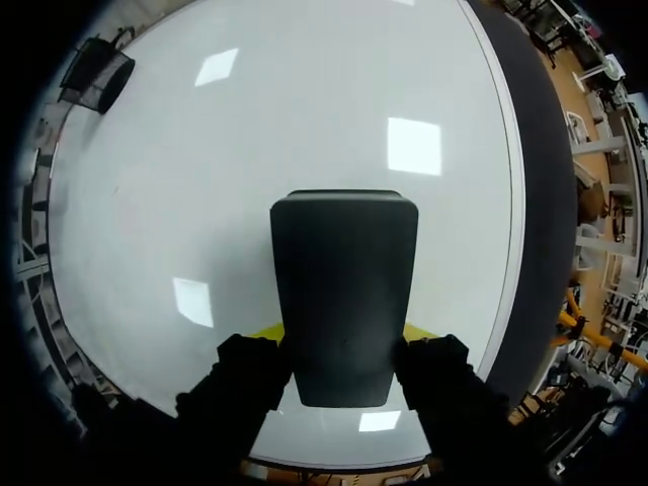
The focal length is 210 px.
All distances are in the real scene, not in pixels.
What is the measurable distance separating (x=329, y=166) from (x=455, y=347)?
10.7cm

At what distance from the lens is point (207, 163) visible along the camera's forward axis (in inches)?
4.26

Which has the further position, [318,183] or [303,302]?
[318,183]

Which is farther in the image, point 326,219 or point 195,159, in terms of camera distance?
point 195,159

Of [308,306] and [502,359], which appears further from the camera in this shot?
[502,359]

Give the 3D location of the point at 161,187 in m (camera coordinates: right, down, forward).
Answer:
(-0.127, -0.040, 0.109)

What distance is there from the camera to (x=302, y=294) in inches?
2.97

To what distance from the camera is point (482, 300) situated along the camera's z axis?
120mm

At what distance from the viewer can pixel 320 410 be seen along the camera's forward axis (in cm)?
13.0

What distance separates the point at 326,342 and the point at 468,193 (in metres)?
0.12

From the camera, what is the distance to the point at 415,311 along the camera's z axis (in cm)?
12.0

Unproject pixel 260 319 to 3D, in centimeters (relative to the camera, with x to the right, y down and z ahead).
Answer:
(-4.8, 4.7, 12.0)

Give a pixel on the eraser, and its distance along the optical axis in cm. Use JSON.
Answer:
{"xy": [344, 305], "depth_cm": 7.7}

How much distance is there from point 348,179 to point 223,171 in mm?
75

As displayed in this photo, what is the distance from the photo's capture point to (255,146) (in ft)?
0.35

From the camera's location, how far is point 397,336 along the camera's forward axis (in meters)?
0.08

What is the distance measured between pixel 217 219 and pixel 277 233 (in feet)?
0.23

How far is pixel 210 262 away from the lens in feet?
0.38
